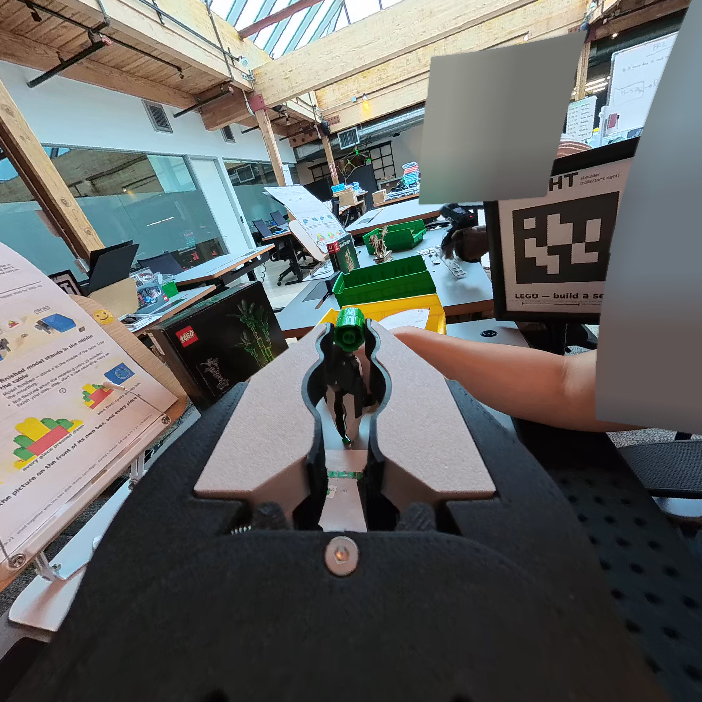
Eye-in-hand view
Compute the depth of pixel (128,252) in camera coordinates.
1602 mm

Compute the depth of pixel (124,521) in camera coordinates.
59 mm

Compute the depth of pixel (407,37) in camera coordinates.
4581 mm

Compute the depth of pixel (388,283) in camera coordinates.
841 mm

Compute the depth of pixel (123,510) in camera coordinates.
61 mm

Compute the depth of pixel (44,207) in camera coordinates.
2351 mm

